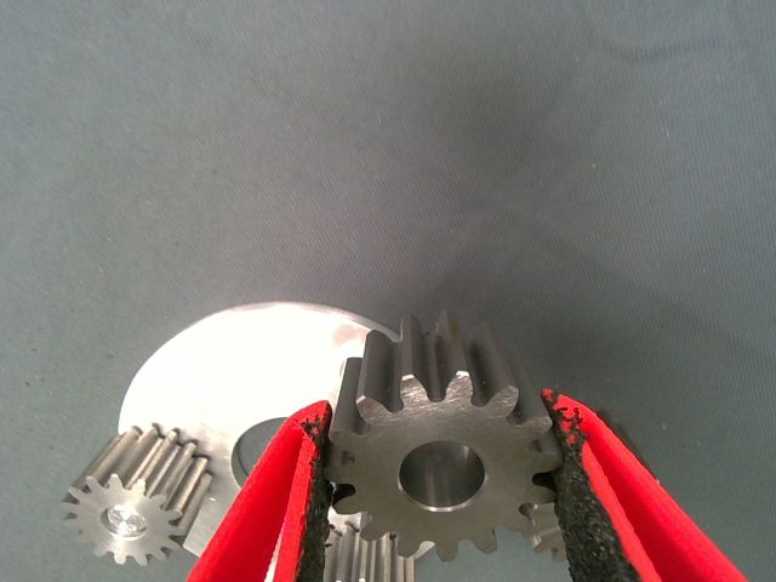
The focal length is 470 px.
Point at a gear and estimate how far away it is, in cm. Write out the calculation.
Location: (440, 451)
Edge pixels: (331, 425), (557, 447)
Size in pixels = √((557 - 331)² + (447 - 425)²) = 227 px
True size ≈ 3.9 cm
Distance = focal length × true size / size in pixels = 470 × 3.9 / 227 = 8.1 cm
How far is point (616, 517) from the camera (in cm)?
6.4
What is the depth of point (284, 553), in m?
0.061
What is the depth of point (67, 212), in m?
0.151
